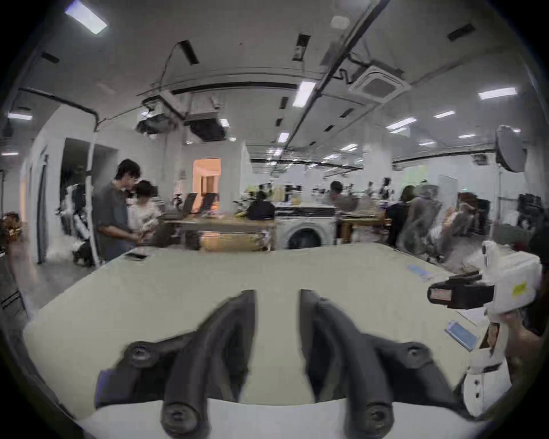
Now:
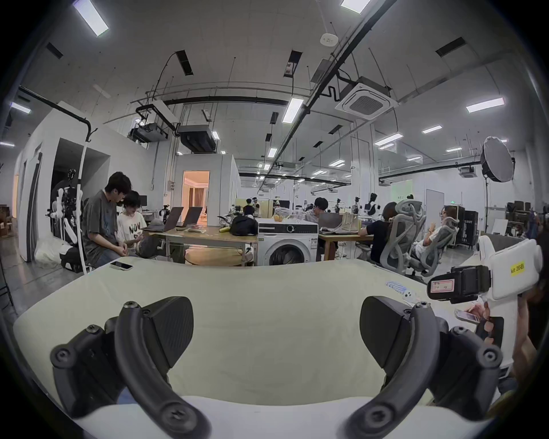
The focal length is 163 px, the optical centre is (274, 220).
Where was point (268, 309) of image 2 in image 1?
[298, 292]
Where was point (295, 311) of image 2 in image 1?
[324, 292]
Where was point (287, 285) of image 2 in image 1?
[312, 267]
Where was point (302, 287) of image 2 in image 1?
[327, 270]
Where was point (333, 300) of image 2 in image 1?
[359, 281]
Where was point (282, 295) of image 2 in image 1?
[309, 277]
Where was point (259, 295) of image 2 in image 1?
[287, 278]
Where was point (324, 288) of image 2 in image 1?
[348, 270]
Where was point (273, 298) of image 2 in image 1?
[301, 280]
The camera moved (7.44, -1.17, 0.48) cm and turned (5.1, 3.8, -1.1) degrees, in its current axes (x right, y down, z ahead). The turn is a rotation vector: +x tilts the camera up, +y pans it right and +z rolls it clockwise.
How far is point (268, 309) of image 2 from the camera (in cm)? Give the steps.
Match in image 1: (298, 292)
Lens distortion: too large to triangulate
Depth by eye: about 58.0 cm
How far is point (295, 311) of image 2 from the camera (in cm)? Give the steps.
Match in image 1: (324, 292)
Lens distortion: too large to triangulate
Depth by eye: about 57.2 cm
